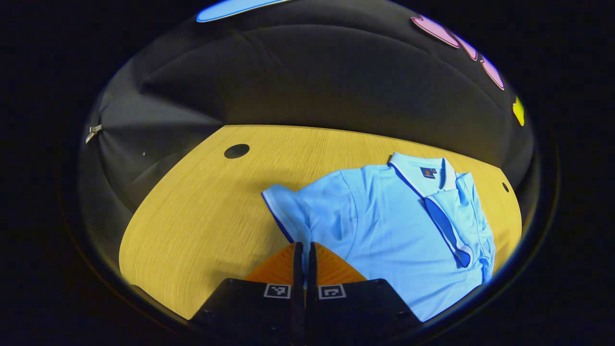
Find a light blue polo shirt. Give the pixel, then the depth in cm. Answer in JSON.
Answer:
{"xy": [394, 226], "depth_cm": 16.1}

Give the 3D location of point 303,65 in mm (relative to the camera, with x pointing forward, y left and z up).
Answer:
(196, 6, 215)

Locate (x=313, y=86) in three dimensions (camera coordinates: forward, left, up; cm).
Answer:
(23.5, -1.1, 18.6)

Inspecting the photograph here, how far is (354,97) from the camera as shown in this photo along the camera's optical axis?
240mm

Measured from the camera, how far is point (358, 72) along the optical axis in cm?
19.1

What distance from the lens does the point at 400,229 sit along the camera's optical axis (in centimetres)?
15.6

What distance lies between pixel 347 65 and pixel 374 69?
4.5cm

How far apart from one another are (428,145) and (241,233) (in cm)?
43.1

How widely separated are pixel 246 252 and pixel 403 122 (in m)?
0.366

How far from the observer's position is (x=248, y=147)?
277 mm

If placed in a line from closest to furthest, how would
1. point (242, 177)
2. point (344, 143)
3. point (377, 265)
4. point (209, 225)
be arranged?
1. point (377, 265)
2. point (209, 225)
3. point (242, 177)
4. point (344, 143)

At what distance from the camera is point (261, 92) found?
0.846 ft

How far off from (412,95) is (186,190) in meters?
0.440

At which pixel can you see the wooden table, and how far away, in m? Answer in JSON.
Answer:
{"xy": [202, 206], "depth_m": 0.179}

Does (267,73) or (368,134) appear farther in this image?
(368,134)

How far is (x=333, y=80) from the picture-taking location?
21.8 centimetres

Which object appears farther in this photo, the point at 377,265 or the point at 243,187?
the point at 243,187

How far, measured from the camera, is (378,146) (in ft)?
0.922

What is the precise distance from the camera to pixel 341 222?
17.2 cm
